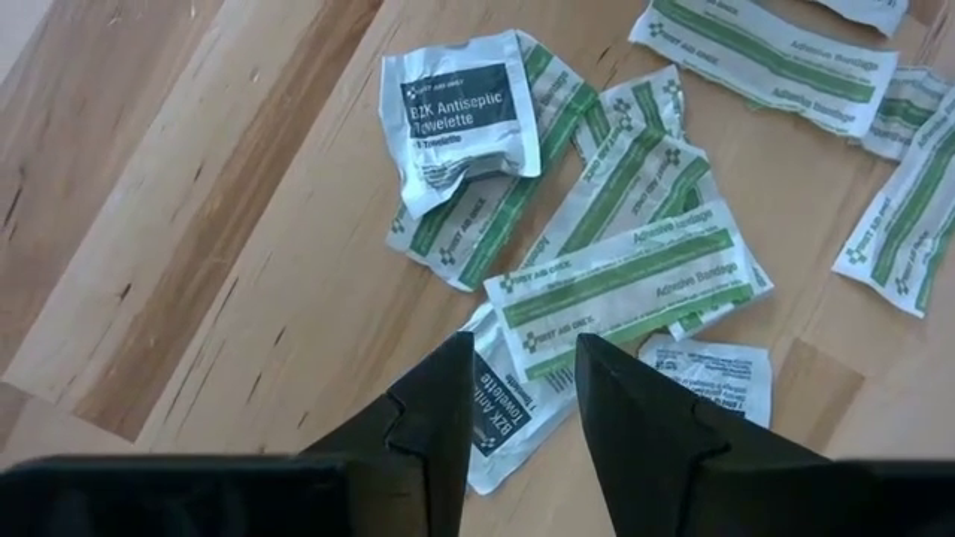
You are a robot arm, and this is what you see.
The distance from the fingertips to the green strip at (705, 245) is 3.5 inches.
